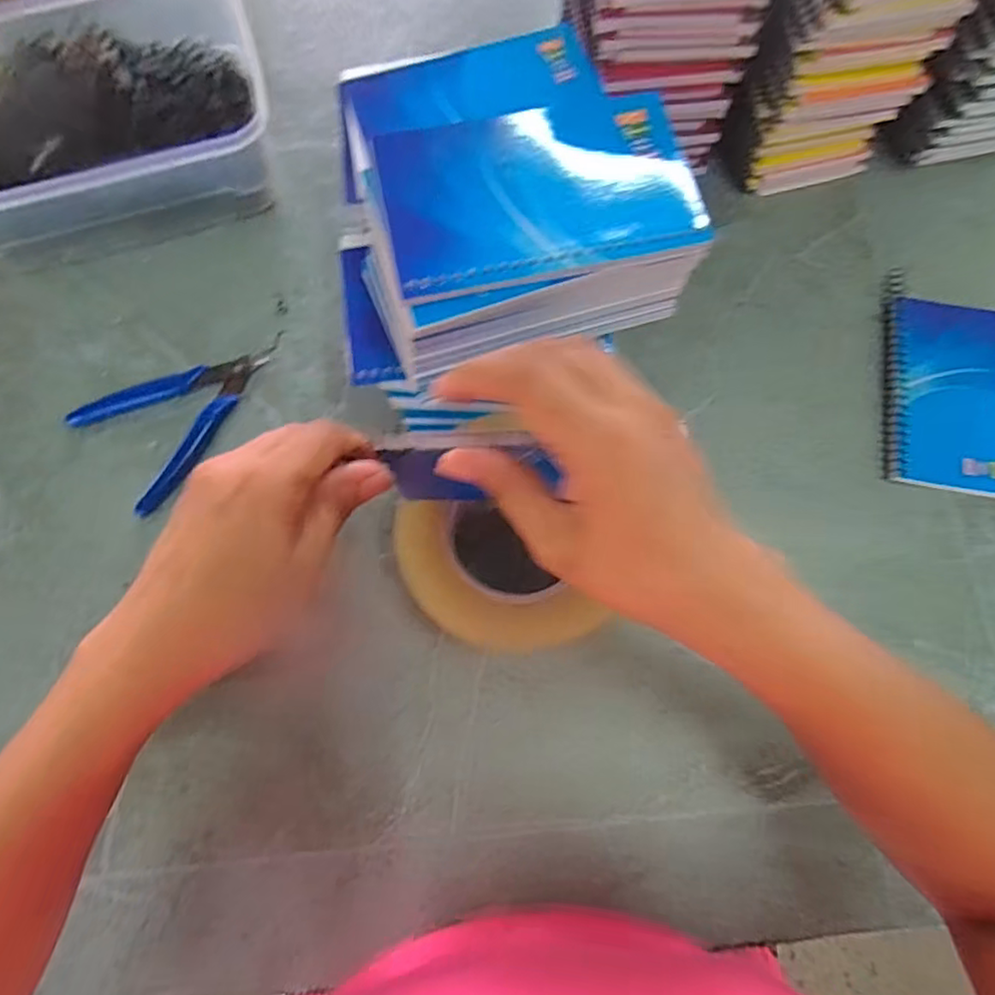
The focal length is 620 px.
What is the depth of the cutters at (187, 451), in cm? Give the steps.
Edges: (65, 422), (275, 345)
True size ~ 14.3 cm
Apparent size = sqrt((275 - 65)**2 + (422 - 345)**2) = 224 px
Depth = focal length * true size / apparent size = 620 * 14.3 / 224 = 39.6 cm
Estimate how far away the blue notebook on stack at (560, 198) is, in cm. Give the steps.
Edges: (381, 222), (687, 166)
True size ~ 13.2 cm
Apparent size = sqrt((687 - 381)**2 + (222 - 166)**2) = 311 px
Depth = focal length * true size / apparent size = 620 * 13.2 / 311 = 26.3 cm
